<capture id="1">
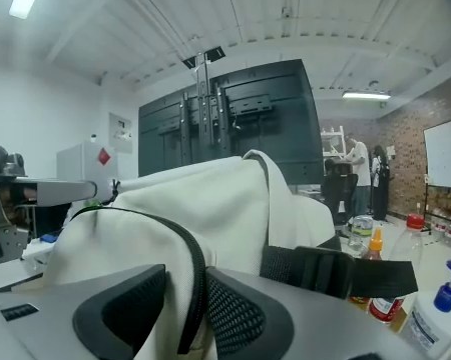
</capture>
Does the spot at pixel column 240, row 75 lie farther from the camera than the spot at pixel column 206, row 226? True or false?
True.

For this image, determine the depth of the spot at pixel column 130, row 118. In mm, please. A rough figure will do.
~2147 mm.

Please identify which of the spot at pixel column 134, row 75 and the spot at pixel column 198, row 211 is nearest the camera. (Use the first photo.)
The spot at pixel column 198, row 211.

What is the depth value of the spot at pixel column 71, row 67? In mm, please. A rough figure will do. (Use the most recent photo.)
~1177 mm.

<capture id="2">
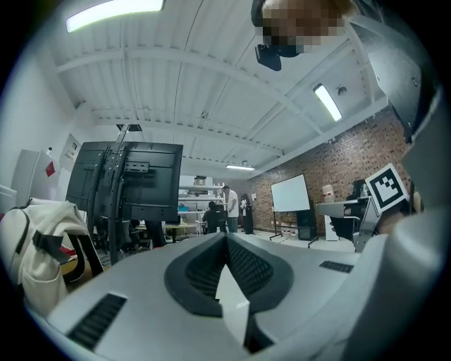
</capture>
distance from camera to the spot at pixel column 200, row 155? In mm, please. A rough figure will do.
~3828 mm.

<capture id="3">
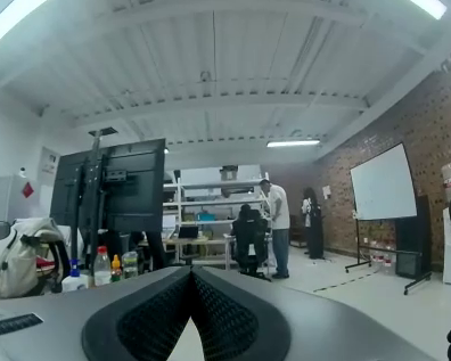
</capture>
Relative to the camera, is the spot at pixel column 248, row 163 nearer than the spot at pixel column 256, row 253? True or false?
False.

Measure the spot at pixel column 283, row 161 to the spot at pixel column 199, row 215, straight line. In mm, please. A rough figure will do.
~2643 mm.

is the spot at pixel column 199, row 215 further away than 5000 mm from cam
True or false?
False.

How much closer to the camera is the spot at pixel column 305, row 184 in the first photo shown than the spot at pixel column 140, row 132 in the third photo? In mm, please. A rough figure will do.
2642 mm.

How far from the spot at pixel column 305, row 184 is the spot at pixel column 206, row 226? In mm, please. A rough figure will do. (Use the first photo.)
~692 mm.

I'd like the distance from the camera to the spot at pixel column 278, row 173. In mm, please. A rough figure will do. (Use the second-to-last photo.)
~3808 mm.

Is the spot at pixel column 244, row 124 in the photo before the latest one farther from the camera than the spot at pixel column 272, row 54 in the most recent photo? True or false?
True.

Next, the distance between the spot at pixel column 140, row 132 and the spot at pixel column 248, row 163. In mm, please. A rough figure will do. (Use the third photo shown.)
~2764 mm.

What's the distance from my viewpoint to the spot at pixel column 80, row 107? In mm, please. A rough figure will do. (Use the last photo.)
~2188 mm.

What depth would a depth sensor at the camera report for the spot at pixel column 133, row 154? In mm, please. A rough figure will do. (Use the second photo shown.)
~757 mm.

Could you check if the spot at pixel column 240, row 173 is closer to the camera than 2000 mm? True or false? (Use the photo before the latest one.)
False.

